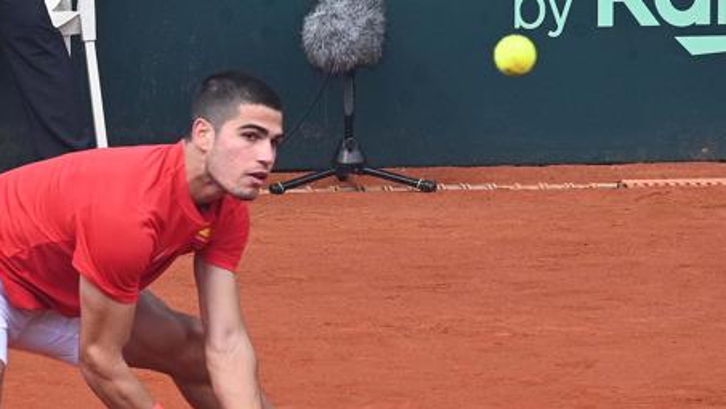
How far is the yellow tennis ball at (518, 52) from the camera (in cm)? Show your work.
Edge pixels: (492, 54), (537, 54)
True span ≈ 20.2 cm
Span in the image = 537 - 492 = 45 px
Focal length ≈ 4230 px
Depth = focal length · true span / span in the image = 4230 · 20.2 / 45 = 1898.8 cm
